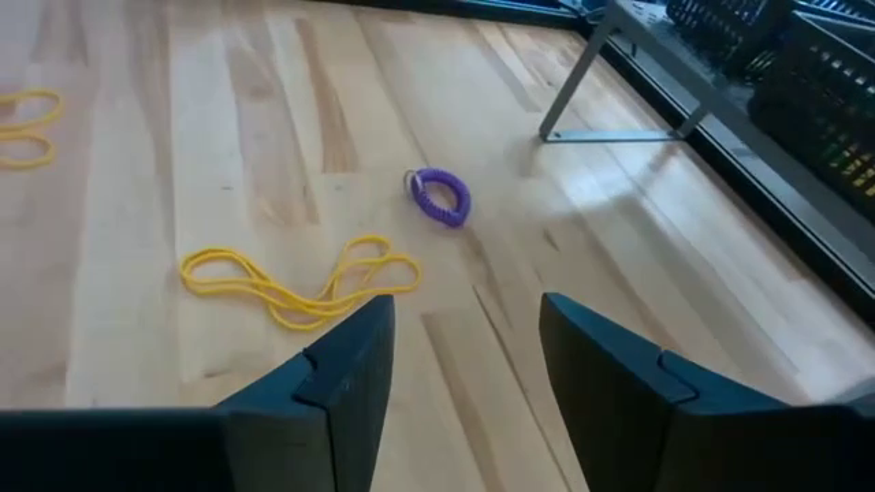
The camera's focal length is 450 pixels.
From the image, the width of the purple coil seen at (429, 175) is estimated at 5 centimetres.
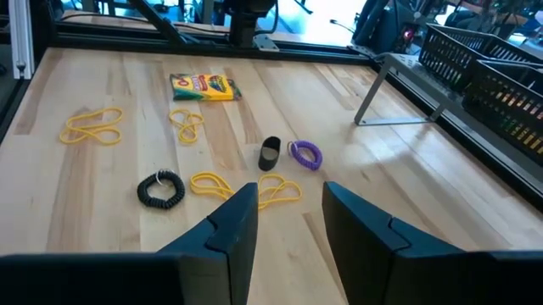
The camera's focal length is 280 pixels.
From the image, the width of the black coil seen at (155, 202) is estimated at 5 centimetres.
